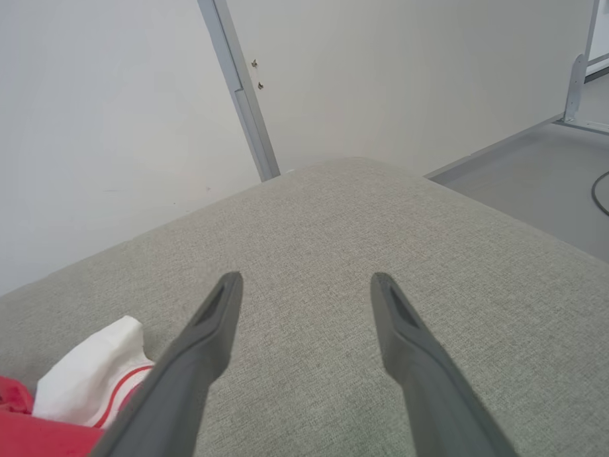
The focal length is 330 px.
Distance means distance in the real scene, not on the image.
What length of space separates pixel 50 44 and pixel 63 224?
264 mm

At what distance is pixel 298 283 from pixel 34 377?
210 mm

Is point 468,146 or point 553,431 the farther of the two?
point 468,146

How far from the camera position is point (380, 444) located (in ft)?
0.530

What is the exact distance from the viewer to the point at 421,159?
856 millimetres

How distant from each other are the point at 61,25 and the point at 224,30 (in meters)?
0.226

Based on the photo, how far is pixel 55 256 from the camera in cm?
52.6

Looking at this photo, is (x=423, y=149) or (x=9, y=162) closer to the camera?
(x=9, y=162)

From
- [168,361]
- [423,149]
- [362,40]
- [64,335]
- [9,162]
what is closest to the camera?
[168,361]

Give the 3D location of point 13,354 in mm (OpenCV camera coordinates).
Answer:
(-247, 107, 267)

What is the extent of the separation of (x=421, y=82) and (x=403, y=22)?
13.9 cm

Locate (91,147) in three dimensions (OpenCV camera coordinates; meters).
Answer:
(-0.326, -0.124, 0.487)

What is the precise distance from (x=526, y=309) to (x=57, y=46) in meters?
0.600

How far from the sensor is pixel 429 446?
6.4 cm

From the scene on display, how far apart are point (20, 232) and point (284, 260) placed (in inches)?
18.55

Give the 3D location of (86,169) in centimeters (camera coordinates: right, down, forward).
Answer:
(-34.0, -9.1, 49.7)

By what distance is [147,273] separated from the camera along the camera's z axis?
0.314 metres

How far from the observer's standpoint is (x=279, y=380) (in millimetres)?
197

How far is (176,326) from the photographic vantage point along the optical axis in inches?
9.65

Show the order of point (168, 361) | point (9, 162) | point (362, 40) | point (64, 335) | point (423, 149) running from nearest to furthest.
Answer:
point (168, 361) < point (64, 335) < point (9, 162) < point (362, 40) < point (423, 149)

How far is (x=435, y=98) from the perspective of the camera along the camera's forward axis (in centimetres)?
79.5

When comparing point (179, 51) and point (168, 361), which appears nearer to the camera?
point (168, 361)

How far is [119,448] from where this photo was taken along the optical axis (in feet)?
0.185
